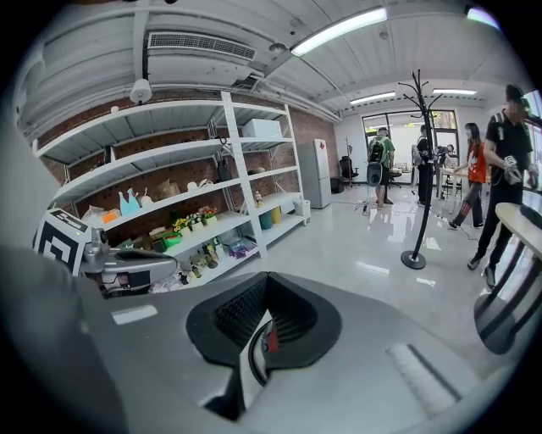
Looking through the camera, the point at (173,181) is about 129.1 centimeters away.
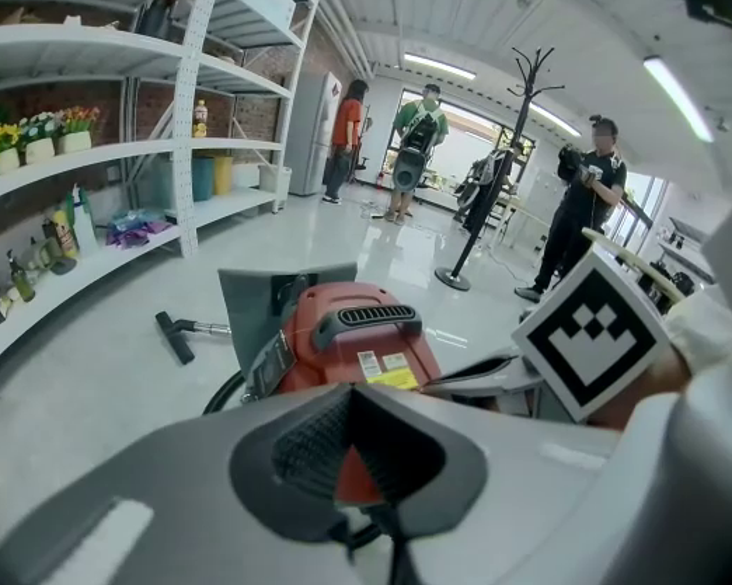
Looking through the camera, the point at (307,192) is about 233.0 centimeters away.
